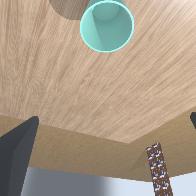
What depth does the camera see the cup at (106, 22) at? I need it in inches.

Estimated at 13.5 in.

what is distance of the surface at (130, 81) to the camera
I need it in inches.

The surface at (130, 81) sits about 19.9 in away.

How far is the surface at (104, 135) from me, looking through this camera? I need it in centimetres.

It's about 83.6 cm away.

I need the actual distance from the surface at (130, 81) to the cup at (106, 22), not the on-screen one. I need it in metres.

0.215 m

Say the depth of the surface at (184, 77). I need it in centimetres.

Estimated at 49.4 cm.

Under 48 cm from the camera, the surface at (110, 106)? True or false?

False.

